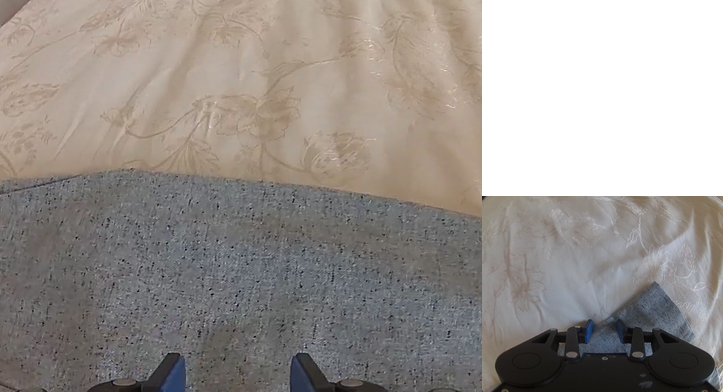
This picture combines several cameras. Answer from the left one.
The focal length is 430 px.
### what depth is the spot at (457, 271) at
It's roughly 24.6 cm from the lens.

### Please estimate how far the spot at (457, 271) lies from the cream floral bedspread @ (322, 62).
Around 23.4 cm.

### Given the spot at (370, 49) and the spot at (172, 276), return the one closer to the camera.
the spot at (172, 276)

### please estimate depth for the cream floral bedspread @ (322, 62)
Around 39.0 cm.

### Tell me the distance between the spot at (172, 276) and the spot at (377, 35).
About 32.9 cm apart.

